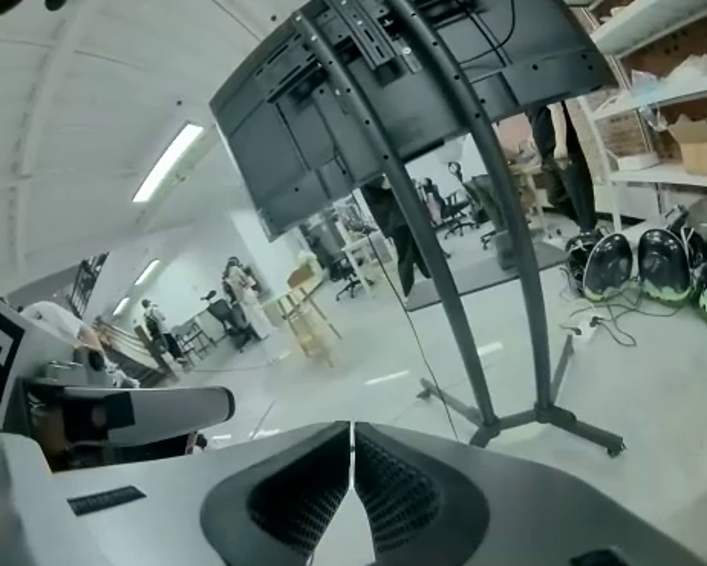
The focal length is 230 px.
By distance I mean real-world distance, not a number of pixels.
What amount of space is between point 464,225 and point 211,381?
16.351ft

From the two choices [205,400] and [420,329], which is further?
[420,329]

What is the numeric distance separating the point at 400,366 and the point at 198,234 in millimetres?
4626

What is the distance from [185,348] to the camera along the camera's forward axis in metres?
3.915

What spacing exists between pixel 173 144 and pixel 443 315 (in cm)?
295.0

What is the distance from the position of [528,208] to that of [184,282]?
5908 millimetres

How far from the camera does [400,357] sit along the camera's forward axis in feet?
5.153

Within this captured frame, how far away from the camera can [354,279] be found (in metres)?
3.877

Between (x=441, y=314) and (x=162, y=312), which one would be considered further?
(x=162, y=312)

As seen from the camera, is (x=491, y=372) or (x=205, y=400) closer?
(x=205, y=400)

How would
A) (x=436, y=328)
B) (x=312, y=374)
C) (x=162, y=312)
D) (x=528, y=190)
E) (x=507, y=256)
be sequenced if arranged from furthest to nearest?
(x=162, y=312), (x=528, y=190), (x=312, y=374), (x=436, y=328), (x=507, y=256)

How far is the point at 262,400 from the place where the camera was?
1.898 m

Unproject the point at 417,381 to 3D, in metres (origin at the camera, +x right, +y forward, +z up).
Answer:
(0.371, 1.249, -0.569)

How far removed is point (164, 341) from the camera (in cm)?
389.2

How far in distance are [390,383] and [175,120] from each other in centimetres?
323.0

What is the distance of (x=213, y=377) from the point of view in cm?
319.9

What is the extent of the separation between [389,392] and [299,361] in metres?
1.321

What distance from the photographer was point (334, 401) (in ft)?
4.709

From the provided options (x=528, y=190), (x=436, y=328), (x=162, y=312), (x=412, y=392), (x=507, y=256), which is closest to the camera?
(x=507, y=256)

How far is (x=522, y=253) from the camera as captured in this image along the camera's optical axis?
18.81 inches

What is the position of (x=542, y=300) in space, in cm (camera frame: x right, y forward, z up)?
(47.9, 49.6, -3.4)

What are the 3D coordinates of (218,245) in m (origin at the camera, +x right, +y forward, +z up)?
(-2.694, 4.298, 0.794)

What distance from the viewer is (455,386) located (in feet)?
3.526
